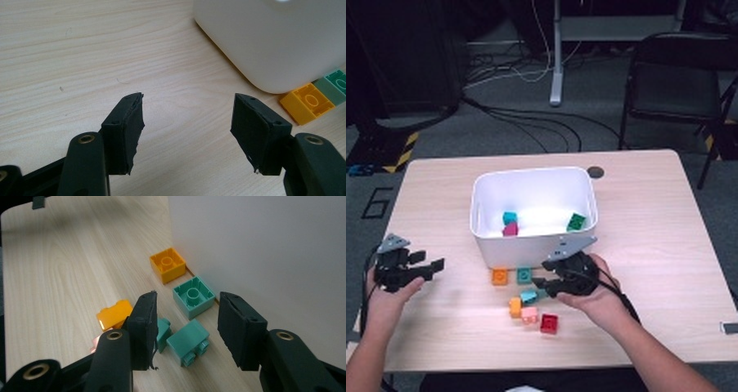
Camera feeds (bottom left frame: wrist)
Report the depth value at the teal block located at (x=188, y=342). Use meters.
It's roughly 0.142 m from the lens.

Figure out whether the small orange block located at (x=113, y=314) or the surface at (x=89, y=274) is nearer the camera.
It's the small orange block located at (x=113, y=314).

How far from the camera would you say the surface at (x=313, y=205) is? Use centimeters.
The camera is 6.8 cm from the surface at (x=313, y=205).

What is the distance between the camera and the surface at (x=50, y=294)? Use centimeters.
Around 21.4 cm.

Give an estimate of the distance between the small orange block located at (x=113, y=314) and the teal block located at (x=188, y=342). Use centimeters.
Looks like 7.1 cm.

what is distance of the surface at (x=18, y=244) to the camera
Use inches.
The surface at (x=18, y=244) sits about 10.6 in away.

